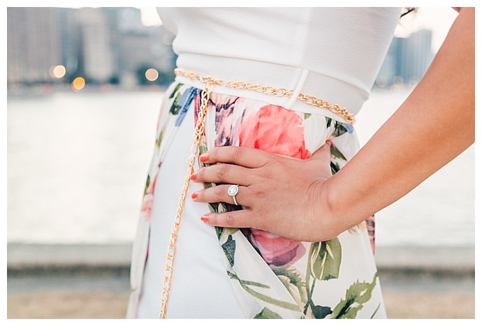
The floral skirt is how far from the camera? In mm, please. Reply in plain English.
The depth of the floral skirt is 1035mm.
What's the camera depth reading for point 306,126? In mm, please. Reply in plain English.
The camera is separated from point 306,126 by 1056mm.
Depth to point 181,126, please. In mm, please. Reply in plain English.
From where the picture was taken, point 181,126 is about 1083mm away.
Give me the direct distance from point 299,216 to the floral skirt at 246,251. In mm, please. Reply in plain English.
Straight-line distance, point 299,216 to the floral skirt at 246,251: 81mm.
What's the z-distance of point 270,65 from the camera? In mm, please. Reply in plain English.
Seen from the camera, point 270,65 lies at a depth of 1046mm.
